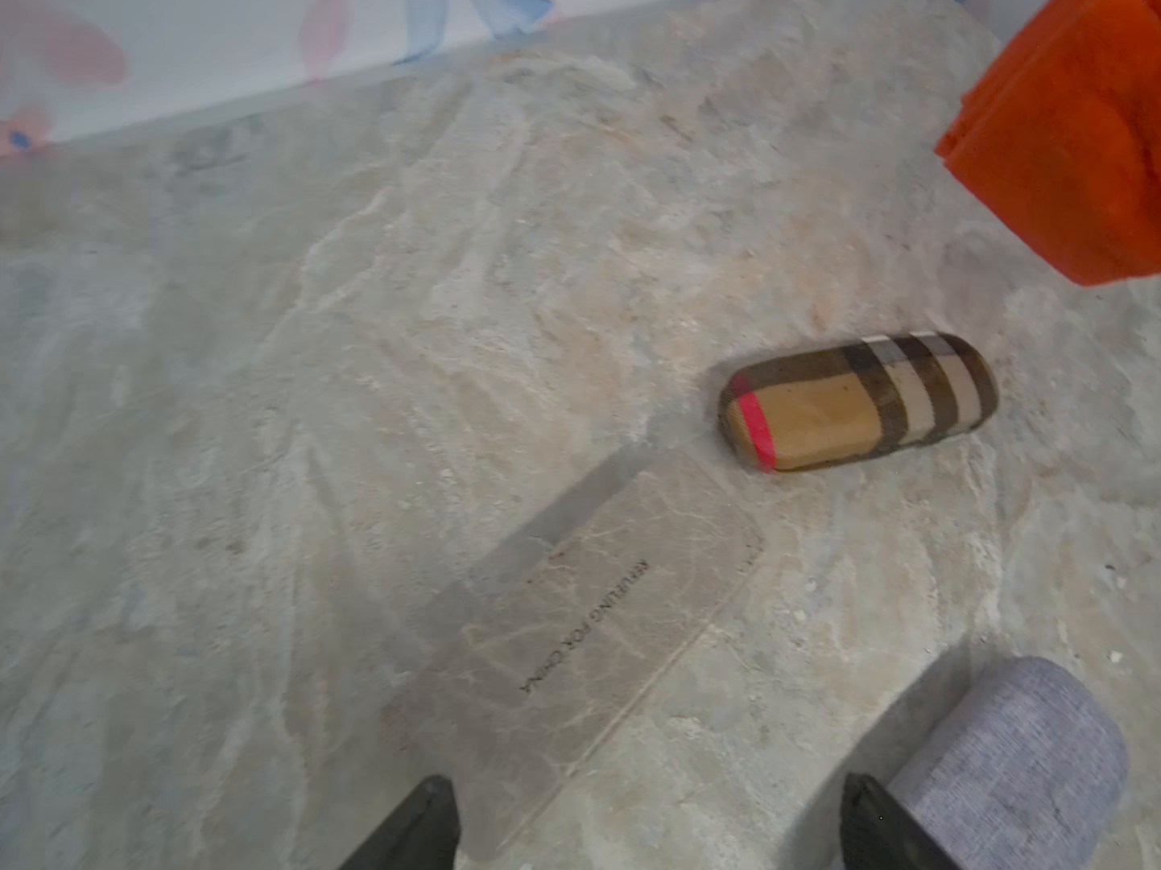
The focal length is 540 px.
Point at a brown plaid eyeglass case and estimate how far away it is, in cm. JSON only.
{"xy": [837, 405], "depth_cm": 26.9}
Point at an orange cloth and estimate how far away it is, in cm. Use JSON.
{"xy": [1090, 103], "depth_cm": 22.8}
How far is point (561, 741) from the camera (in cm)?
19.5
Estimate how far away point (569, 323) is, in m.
0.31
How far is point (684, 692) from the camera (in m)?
0.24
